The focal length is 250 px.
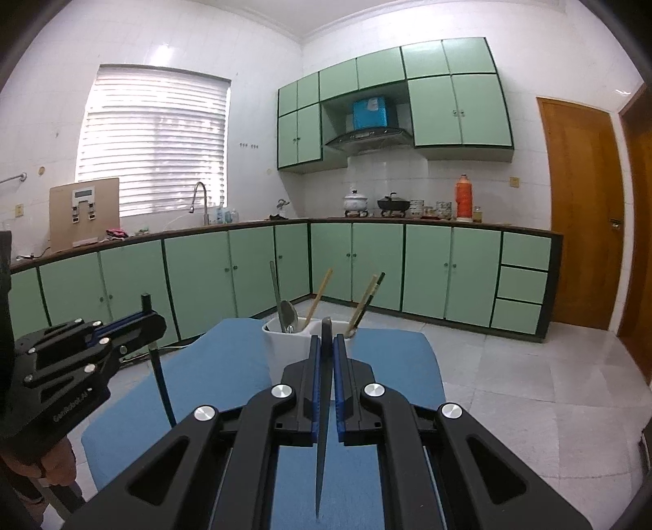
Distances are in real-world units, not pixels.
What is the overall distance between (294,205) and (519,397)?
282.0cm

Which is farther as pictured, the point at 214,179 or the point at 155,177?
the point at 214,179

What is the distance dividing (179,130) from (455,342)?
108.53 inches

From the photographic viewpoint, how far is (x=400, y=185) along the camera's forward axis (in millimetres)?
2237

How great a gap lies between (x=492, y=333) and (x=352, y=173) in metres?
2.060

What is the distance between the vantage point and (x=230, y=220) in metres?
2.177

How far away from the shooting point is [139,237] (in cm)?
116.3

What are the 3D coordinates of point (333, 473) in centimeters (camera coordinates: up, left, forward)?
(-24.3, -1.0, 24.4)

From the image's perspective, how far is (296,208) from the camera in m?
2.906

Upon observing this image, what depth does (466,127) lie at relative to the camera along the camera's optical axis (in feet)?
4.484

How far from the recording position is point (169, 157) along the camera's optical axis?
1.621 m

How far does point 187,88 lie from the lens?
153.9 cm

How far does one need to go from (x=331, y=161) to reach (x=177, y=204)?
1.515 meters

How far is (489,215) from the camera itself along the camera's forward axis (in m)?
1.792

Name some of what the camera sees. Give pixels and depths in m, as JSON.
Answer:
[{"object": "white two-compartment holder", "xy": [281, 347], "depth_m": 0.385}, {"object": "pale tiled floor", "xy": [509, 387], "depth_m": 0.953}, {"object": "blue mat", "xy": [212, 367], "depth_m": 0.473}]

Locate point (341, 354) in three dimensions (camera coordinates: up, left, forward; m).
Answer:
(-0.031, -0.007, 0.100)

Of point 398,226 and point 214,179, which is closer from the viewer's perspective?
point 398,226

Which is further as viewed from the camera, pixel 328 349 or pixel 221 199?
pixel 221 199
